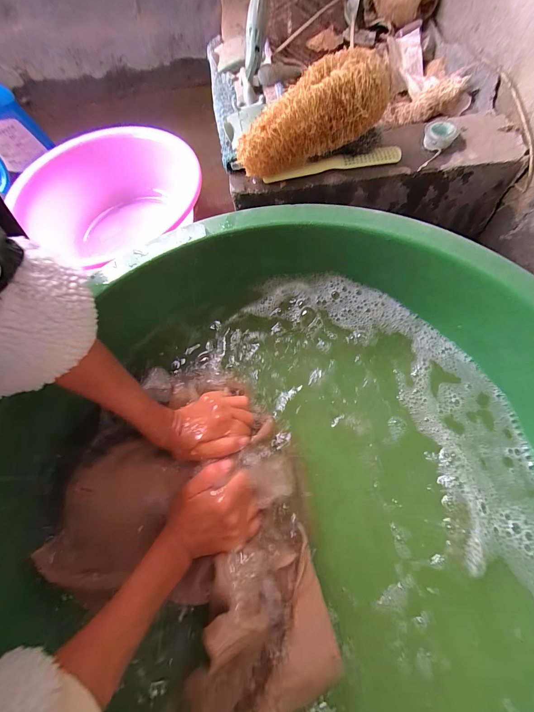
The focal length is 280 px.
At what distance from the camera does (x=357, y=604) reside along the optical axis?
317 millimetres

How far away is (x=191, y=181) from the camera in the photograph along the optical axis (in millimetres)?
643

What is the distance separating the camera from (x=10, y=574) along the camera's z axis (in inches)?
14.41

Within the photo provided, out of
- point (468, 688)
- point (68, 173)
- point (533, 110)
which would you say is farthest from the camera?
point (68, 173)

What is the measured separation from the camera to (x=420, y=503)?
34.9 centimetres

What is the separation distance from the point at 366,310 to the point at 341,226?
0.439 feet

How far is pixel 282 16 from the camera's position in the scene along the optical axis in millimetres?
625

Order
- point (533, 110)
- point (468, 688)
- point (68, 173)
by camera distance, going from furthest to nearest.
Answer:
point (68, 173), point (533, 110), point (468, 688)

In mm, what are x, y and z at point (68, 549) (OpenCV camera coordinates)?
(-234, 230, 358)

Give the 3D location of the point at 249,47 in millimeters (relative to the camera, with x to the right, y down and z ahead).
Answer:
(-29, -572, 500)

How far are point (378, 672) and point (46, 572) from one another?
15.02 inches

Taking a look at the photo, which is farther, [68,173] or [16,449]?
[68,173]

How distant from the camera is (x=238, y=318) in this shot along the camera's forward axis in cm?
45.9

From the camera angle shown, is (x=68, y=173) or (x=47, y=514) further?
(x=68, y=173)

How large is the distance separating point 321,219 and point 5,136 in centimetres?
78.8

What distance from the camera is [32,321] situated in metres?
0.23

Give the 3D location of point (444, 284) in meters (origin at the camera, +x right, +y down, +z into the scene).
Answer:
(0.249, -0.102, 0.373)

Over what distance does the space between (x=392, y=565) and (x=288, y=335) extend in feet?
1.05

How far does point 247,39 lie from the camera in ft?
1.59

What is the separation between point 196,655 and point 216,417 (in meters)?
0.26

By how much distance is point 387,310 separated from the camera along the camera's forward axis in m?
0.43

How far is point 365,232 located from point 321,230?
6.2 centimetres

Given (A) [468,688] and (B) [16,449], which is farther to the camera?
(B) [16,449]
